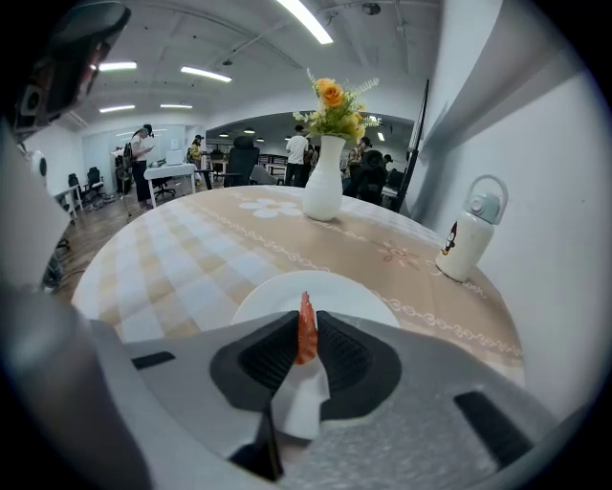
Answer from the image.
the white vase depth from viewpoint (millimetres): 330
